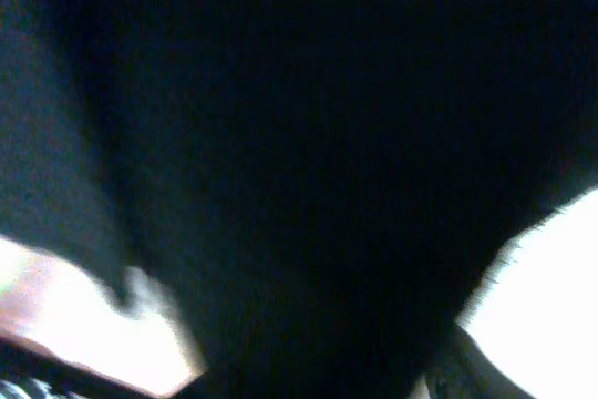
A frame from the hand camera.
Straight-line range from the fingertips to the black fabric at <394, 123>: 5.9 cm.
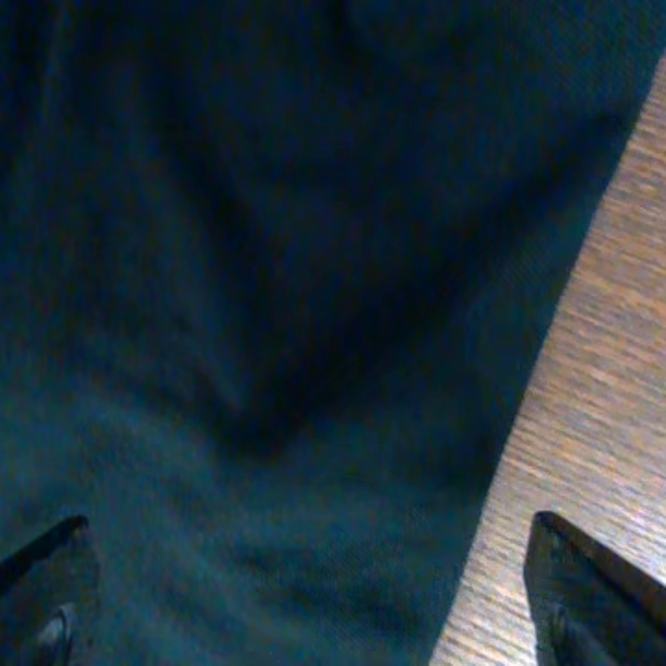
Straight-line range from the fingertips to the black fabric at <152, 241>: 7.0 cm.
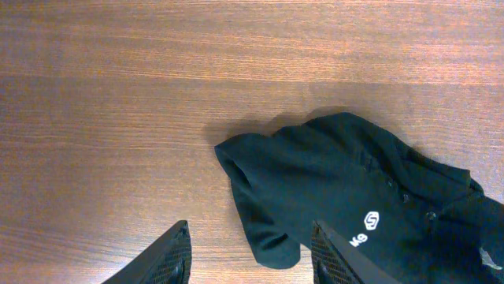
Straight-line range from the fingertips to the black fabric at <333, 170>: 24.5 cm.
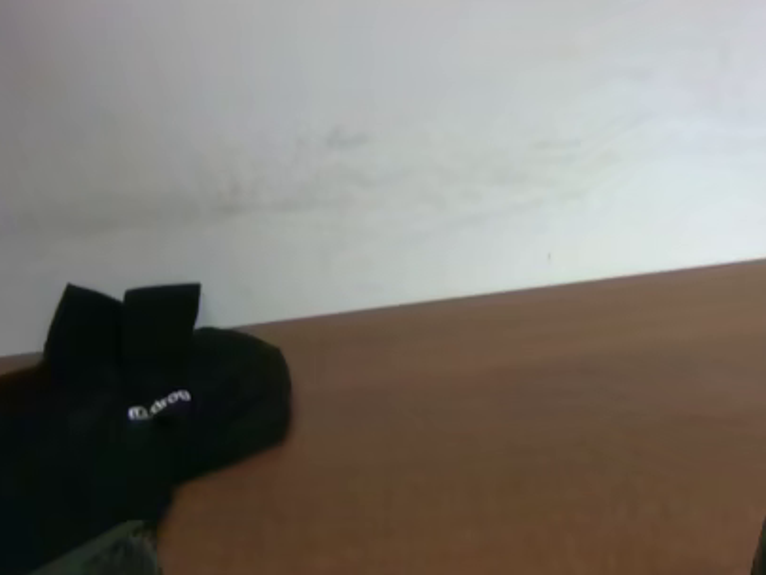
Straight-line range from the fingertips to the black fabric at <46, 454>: 44.8 cm.
